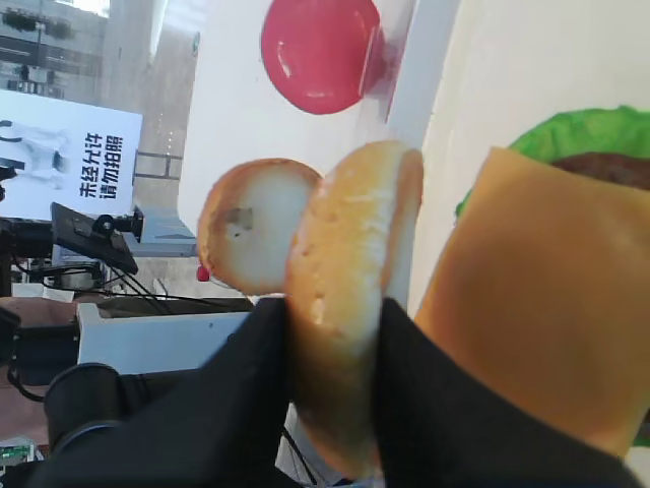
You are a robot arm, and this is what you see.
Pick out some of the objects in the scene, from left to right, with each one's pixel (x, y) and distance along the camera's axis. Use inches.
white paper sign: [80, 158]; 94.5 in
bread bun half: [249, 220]; 12.4 in
red plastic bowl: [315, 52]; 11.5 in
bread bun half: [351, 249]; 4.1 in
brown burger patty: [613, 168]; 6.2 in
green lettuce: [625, 130]; 6.7 in

